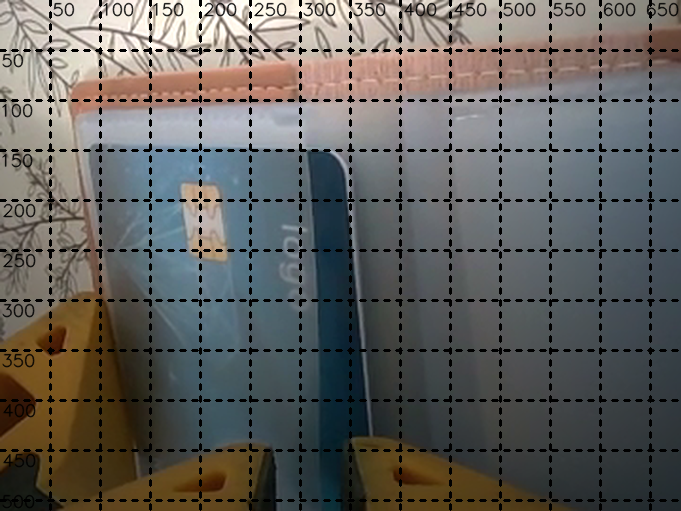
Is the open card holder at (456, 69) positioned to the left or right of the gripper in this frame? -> Right.
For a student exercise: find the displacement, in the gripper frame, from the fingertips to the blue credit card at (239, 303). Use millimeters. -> Left by 10 millimetres, up by 14 millimetres, forward by 19 millimetres.
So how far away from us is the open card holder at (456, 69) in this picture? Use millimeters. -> 86 millimetres.
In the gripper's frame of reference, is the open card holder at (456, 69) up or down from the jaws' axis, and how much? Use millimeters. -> Up by 48 millimetres.
